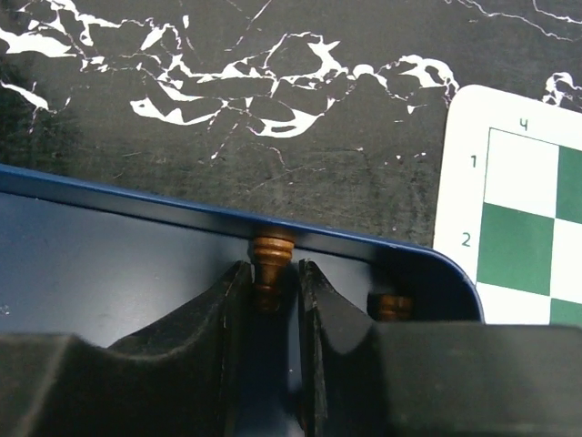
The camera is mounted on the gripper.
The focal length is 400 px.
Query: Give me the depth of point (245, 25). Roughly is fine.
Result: 0.18 m
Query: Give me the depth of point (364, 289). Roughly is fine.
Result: 0.16 m
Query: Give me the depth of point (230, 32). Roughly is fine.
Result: 0.18 m
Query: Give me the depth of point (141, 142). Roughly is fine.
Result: 0.16 m
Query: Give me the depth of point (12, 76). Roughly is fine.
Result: 0.16 m
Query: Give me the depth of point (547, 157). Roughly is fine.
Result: 0.19 m
